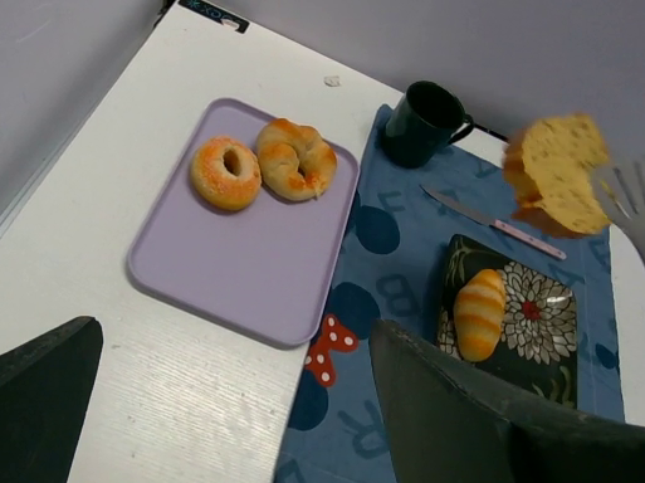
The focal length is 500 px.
How wide should I open the fingers to get around the long roll at (x=480, y=315)?
(A) 6.0 cm
(B) 3.7 cm
A
Tell me which of the red bow at (x=333, y=344) and the knife at (x=487, y=218) is more distant from the lens.
(A) the knife
(B) the red bow
A
Which is nearer to the camera, would you say: the twisted glazed roll at (x=297, y=160) or the small blue label at (x=209, y=15)?
(A) the twisted glazed roll
(B) the small blue label
A
Next, the distance between the small blue label at (x=209, y=15) and the black plate at (x=537, y=357).
(A) 66.5 cm
(B) 122.2 cm
(C) 19.6 cm
(D) 36.1 cm
A
I want to know how far the long roll at (x=480, y=315) is from the camera.
(A) 57.1 cm
(B) 28.1 cm
(C) 115.9 cm
(D) 13.9 cm
A
Can you tell whether the black mug at (x=426, y=125) is broader than 10 cm?
(A) No
(B) Yes
A
Estimate the distance from the camera to the black plate at (x=537, y=357).
(A) 122.9 cm
(B) 60.5 cm
B
